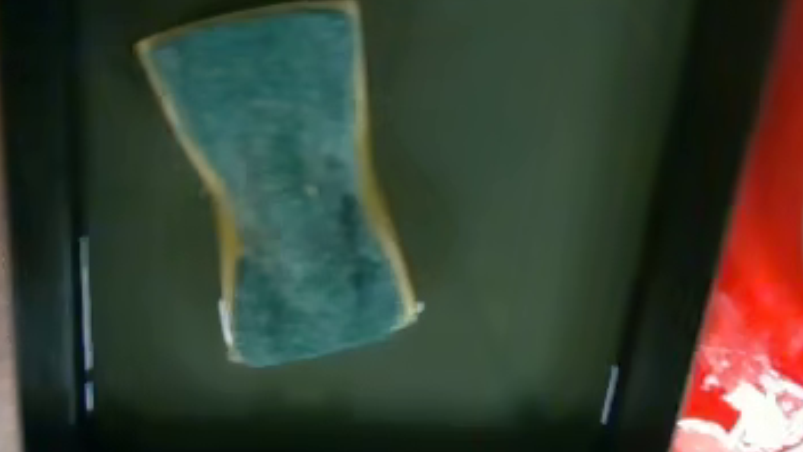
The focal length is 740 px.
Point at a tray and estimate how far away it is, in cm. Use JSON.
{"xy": [569, 39], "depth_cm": 21.7}
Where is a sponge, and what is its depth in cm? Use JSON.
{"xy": [254, 71], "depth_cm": 18.5}
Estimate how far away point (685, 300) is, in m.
0.23
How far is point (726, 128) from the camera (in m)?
0.21
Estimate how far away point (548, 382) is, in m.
0.26
